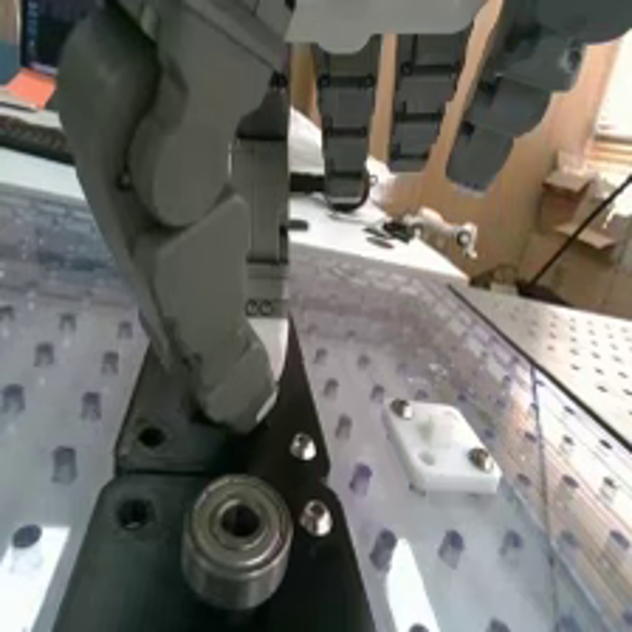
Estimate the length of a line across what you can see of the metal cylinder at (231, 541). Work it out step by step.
Real size ~ 2.2 cm
Edge pixels: (185, 534), (288, 551)
Size in pixels = sqrt((288 - 185)**2 + (551 - 534)**2) = 104 px
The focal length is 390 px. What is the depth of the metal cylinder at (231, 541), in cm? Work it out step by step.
Depth = focal length * real size / size in pixels = 390 * 2.2 / 104 = 8.3 cm
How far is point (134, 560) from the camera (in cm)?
8.9
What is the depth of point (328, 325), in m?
0.247
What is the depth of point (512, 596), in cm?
11.9
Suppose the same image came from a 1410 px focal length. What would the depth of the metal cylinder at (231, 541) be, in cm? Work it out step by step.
Depth = focal length * real size / size in pixels = 1410 * 2.2 / 104 = 29.8 cm
